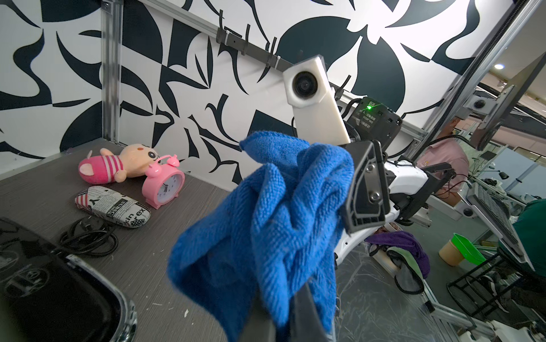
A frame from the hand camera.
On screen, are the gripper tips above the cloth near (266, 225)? no
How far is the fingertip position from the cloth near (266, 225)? 4.0 centimetres
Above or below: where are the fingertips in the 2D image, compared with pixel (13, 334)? above
